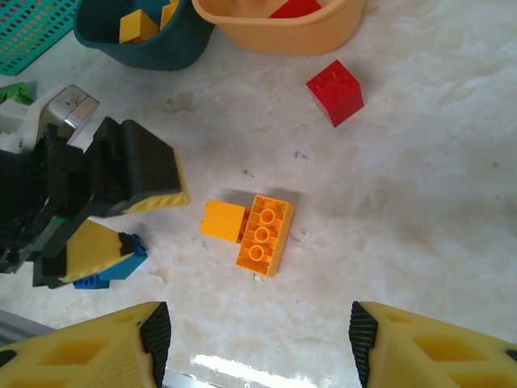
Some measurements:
How big is the gap between the gripper tips and the blue brick at 124,268? roughly 0.272 m
how far left or right do the fingers have to go to be in line with the orange-yellow legos at 254,230 It's 0.003 m left.
How far must I push the gripper forward so the fingertips line up with the orange-yellow legos at 254,230? 0.170 m.
